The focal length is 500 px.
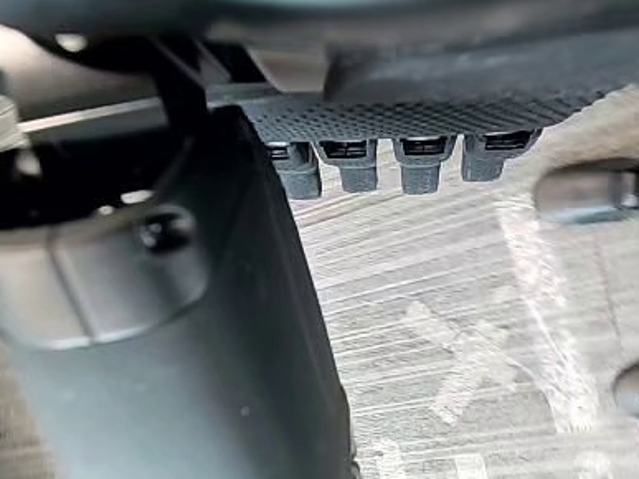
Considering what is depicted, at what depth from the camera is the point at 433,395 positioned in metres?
0.64

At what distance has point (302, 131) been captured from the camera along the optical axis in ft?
0.32

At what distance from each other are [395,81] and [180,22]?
2.5cm

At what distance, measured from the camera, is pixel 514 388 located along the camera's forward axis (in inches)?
23.36

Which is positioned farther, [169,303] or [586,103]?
[586,103]

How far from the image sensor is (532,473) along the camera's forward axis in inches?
23.32

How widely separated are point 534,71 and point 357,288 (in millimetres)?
620

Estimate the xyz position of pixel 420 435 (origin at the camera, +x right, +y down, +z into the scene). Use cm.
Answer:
(13.7, 26.9, 65.7)

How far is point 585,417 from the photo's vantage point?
55.7 centimetres

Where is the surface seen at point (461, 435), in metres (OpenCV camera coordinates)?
(0.188, 0.261, 0.631)

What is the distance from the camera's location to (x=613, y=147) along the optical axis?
50.8 cm

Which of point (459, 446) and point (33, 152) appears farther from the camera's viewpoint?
point (459, 446)

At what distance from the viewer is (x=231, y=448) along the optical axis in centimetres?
5.3

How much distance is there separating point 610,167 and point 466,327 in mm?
249

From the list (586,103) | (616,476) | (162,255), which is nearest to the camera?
(162,255)

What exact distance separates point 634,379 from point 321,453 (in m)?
0.59

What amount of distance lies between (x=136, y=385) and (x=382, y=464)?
717 millimetres

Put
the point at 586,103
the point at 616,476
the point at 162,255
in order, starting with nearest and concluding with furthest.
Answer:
the point at 162,255
the point at 586,103
the point at 616,476

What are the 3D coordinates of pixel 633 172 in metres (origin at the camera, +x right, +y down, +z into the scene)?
(0.325, -0.071, 0.491)

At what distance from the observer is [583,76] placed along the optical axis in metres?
0.06

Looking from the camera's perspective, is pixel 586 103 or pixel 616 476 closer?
pixel 586 103

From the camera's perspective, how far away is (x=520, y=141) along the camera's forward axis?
0.11 metres
